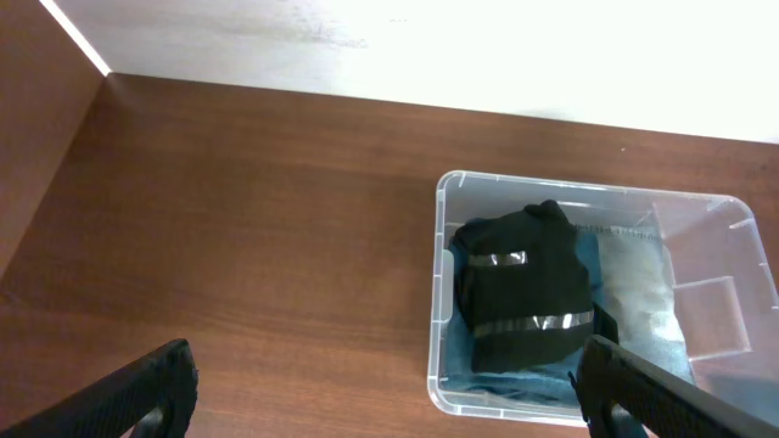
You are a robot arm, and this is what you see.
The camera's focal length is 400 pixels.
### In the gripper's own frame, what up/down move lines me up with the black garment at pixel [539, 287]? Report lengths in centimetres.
Move the gripper 19.3 centimetres down.

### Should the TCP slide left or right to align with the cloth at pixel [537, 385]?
Right, no doubt.

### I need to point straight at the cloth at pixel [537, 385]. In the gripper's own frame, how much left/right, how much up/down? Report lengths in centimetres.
The gripper should go 16.0 centimetres to the right and 28.2 centimetres down.

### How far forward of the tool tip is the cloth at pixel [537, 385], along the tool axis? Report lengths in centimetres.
23.9 centimetres from the fingertips.

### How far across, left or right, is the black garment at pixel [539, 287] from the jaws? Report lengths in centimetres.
I'd say 16.7 centimetres to the right.

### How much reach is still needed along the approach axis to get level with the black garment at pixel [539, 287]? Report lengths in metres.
About 0.297 metres along the axis.

